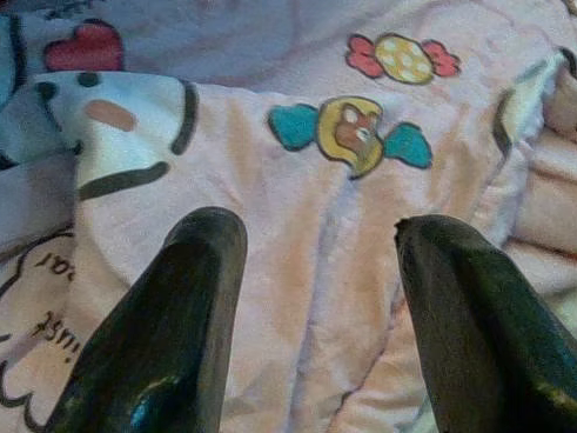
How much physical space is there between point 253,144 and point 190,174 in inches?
1.62

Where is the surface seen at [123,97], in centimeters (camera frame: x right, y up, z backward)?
(-8.9, 6.4, -25.5)

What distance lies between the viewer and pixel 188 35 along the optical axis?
0.34 meters

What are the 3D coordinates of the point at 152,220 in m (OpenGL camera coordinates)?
(-0.066, -0.002, -0.230)

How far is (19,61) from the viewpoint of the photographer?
1.016ft

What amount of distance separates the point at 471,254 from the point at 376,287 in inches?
6.90

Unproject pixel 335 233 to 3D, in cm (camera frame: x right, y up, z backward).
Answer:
(2.6, -1.0, -25.8)

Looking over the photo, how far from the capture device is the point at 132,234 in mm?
224

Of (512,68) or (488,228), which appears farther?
(512,68)

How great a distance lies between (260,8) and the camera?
1.174 ft

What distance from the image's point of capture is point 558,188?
0.29 m

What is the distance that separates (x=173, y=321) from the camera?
63 millimetres

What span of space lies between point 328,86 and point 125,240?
0.638 feet

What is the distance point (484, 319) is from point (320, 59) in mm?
325

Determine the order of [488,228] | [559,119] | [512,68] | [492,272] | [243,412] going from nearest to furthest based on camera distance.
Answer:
[492,272] → [243,412] → [488,228] → [559,119] → [512,68]

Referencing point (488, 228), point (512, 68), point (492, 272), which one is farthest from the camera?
point (512, 68)

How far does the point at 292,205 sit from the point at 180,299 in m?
0.19

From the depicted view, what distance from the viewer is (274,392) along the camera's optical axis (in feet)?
0.71

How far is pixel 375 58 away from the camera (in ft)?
1.22

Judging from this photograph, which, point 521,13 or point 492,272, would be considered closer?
point 492,272

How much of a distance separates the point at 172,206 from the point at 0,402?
0.12m

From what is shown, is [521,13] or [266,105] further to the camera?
[521,13]

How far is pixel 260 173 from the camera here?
0.26 meters
